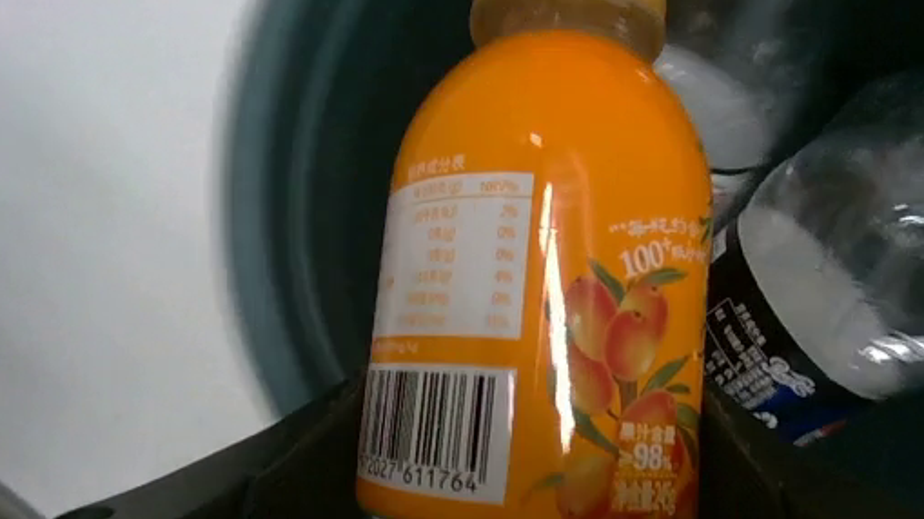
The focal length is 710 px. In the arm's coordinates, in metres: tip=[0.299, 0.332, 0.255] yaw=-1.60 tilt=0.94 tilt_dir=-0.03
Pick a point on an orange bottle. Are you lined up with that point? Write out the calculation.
Orange bottle: at (534, 374)
Where the gripper would land if it went straight down: (531, 387)
Gap right in the picture ≈ 0.002 m
Gap up in the picture ≈ 0.004 m
Picture right, in the arm's axes = (cos(yaw), sin(yaw)) = (cos(-1.60), sin(-1.60)) = (-0.029, -1.000)
Picture up, in the arm's axes = (-sin(yaw), cos(yaw)) = (1.000, -0.029)
Move = gap right * picture right + gap up * picture up = 0.002 * (-0.029, -1.000) + 0.004 * (1.000, -0.029) = (0.004, -0.002) m
New position = tip + move = (0.299, 0.332) + (0.004, -0.002) = (0.303, 0.330) m
Length of the move = sqrt(0.004^2 + (-0.002)^2) = 0.004 m
Lined up (within 0.02 m)? 0.004 < 0.02, so yes
